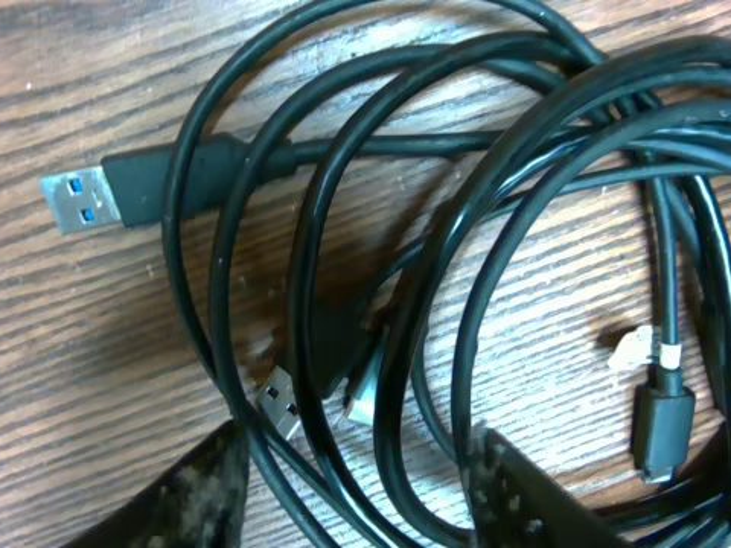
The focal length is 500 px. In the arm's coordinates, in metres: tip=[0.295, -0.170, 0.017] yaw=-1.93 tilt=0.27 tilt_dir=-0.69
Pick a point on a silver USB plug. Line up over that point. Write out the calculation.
Silver USB plug: at (79, 197)
Where the gripper would land: (355, 403)
Gap right in the image ≈ -0.055 m
Gap up in the image ≈ 0.048 m
Image right, in the arm's axes = (cos(yaw), sin(yaw)) = (cos(-1.93), sin(-1.93)) = (-0.352, -0.936)
Image up, in the arm's axes = (-sin(yaw), cos(yaw)) = (0.936, -0.352)
Move = gap right · image right + gap up · image up = -0.055 · (-0.352, -0.936) + 0.048 · (0.936, -0.352) = (0.064, 0.035) m
Goal = tip + move = (0.295, -0.170) + (0.064, 0.035) = (0.359, -0.135) m
Length of the move = √(0.064² + 0.035²) = 0.073 m
Lined up to begin with (within 0.02 m)? 0.073 ≥ 0.02, so no
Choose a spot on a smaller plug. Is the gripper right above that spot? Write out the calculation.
Smaller plug: at (664, 411)
Where the gripper would land: (355, 403)
Gap right in the image ≈ 0.078 m
Gap up in the image ≈ -0.005 m
Image right, in the arm's axes = (cos(yaw), sin(yaw)) = (cos(-1.93), sin(-1.93)) = (-0.352, -0.936)
Image up, in the arm's axes = (-sin(yaw), cos(yaw)) = (0.936, -0.352)
Move = gap right · image right + gap up · image up = 0.078 · (-0.352, -0.936) + (-0.005) · (0.936, -0.352) = (-0.032, -0.071) m
Goal = tip + move = (0.295, -0.170) + (-0.032, -0.071) = (0.263, -0.241) m
Length of the move = √((-0.032)² + (-0.071)²) = 0.078 m
Lined up (within 0.02 m)? 0.078 ≥ 0.02, so no
